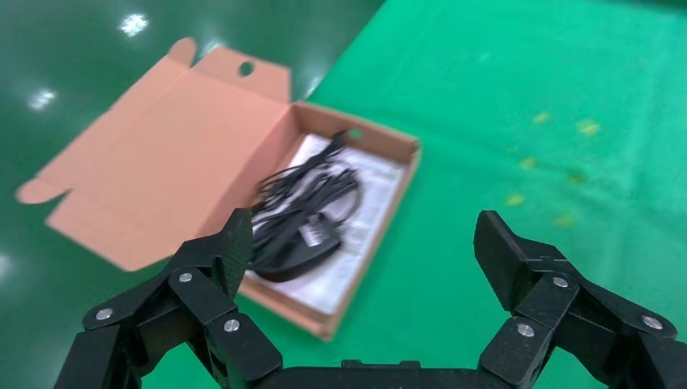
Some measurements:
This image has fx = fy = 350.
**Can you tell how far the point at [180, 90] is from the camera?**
It's roughly 48.3 centimetres from the lens.

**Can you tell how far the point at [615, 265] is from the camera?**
It's roughly 35.6 centimetres from the lens.

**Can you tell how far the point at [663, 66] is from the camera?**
It's roughly 46.7 centimetres from the lens.

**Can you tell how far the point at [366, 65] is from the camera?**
It's roughly 53.2 centimetres from the lens.

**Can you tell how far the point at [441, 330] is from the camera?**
It's roughly 34.6 centimetres from the lens.

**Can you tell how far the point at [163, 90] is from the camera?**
It's roughly 48.8 centimetres from the lens.

